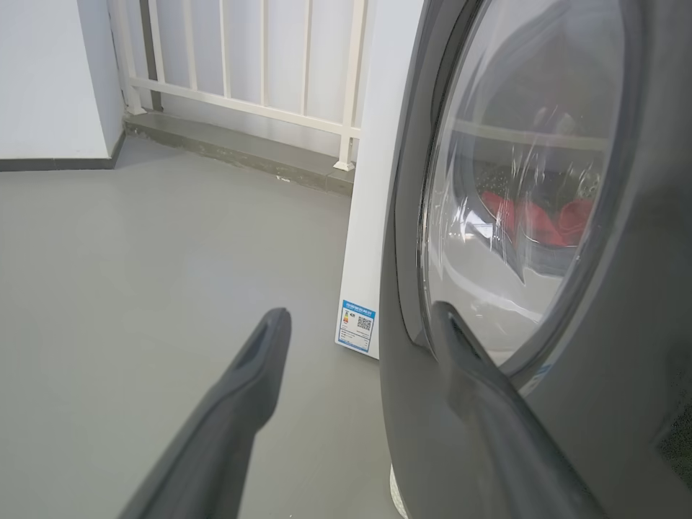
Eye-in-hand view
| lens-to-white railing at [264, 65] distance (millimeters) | 1168 |
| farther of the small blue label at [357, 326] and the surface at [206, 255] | surface at [206, 255] |
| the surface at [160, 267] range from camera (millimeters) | 832 |
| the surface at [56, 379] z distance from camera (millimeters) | 565 |
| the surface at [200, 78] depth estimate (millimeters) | 1283 |
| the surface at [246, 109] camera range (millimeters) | 1265 |
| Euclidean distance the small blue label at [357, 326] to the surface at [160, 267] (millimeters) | 496 |
